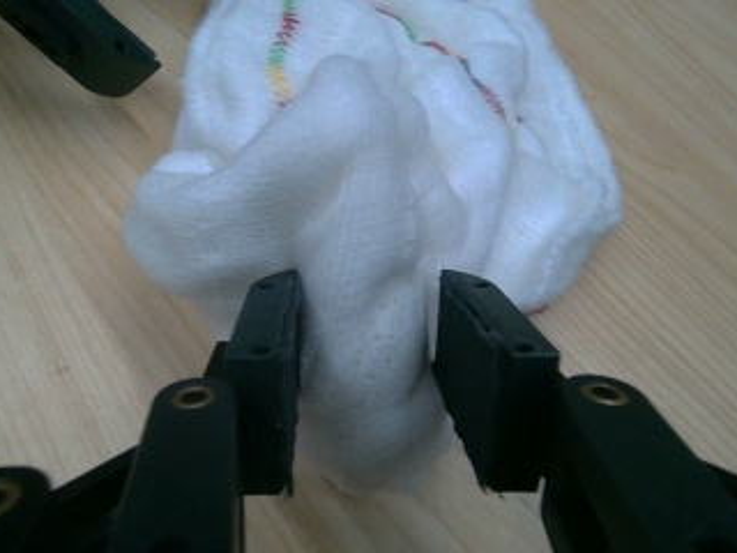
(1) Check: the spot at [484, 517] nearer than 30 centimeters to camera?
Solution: yes
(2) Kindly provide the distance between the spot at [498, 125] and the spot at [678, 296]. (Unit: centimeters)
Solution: 8.5 centimeters
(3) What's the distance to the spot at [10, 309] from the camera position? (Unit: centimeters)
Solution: 12.2 centimeters
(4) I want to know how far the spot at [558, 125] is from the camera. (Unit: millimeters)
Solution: 153 millimeters
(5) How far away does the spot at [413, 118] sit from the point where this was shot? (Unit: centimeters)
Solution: 10.0 centimeters
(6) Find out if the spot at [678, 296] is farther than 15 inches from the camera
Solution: no
